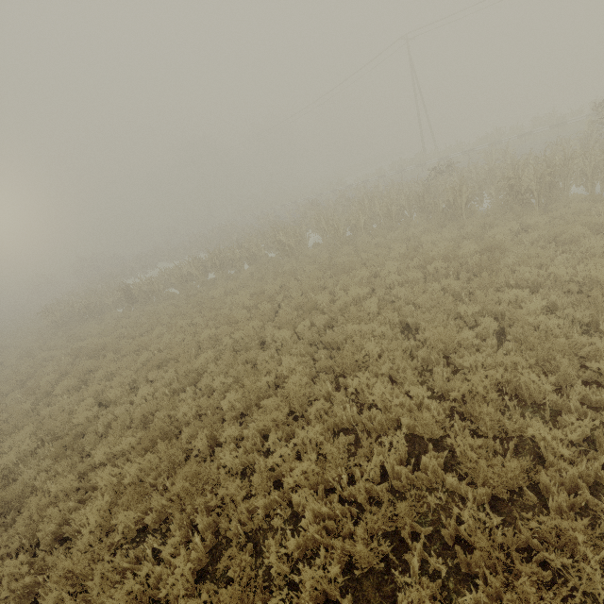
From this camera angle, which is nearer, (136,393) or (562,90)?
(136,393)

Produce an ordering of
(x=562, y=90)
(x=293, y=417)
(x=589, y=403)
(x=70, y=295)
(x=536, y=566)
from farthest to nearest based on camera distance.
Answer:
(x=562, y=90), (x=70, y=295), (x=293, y=417), (x=589, y=403), (x=536, y=566)

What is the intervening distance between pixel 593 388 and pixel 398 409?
2.81 meters

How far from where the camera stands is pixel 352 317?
27.6 feet

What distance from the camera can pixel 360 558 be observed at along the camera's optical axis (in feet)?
11.7

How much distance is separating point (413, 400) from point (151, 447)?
5.37m

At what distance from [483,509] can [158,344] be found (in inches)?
456

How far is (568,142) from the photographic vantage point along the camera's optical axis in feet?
48.3

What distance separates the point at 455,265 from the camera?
9.11 metres

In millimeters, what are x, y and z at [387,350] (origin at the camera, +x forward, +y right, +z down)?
(7074, 2001, 1139)

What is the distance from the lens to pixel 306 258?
1579 centimetres

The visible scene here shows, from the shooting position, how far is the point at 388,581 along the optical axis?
11.6 feet

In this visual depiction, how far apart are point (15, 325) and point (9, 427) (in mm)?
27341

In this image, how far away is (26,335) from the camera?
23.2 meters

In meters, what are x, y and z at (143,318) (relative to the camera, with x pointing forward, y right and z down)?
(15.31, -8.02, 0.84)

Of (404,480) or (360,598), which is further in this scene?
(404,480)

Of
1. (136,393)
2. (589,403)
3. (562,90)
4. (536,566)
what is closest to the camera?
(536,566)

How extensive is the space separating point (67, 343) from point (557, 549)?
20615 millimetres

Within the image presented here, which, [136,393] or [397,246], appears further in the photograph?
[397,246]

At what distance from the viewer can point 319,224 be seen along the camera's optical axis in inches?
734

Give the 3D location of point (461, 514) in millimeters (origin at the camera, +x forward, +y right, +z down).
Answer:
(3867, 2036, 2725)
